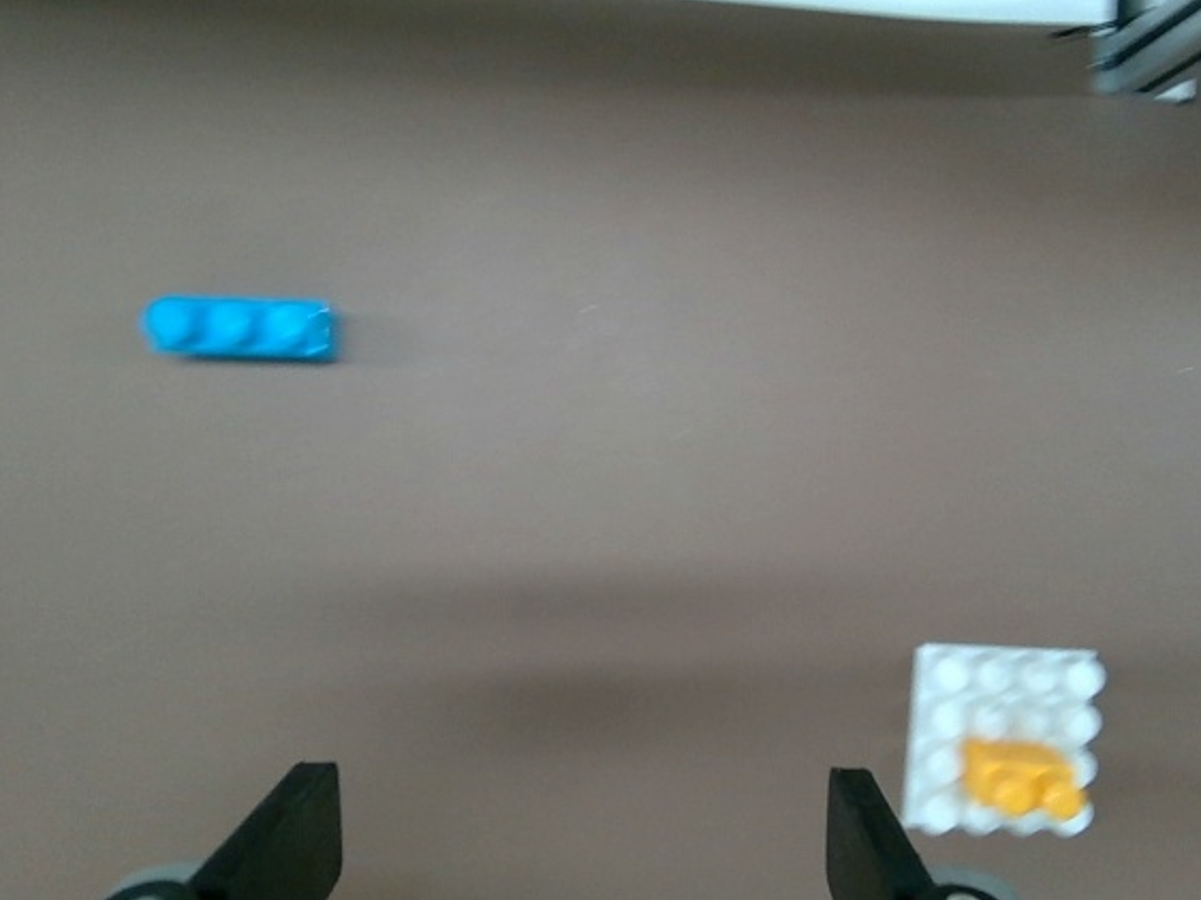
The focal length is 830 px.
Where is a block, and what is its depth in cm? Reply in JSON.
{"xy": [1024, 781], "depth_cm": 53.5}
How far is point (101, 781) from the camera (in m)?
0.52
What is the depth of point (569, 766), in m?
0.55
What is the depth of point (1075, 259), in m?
0.57
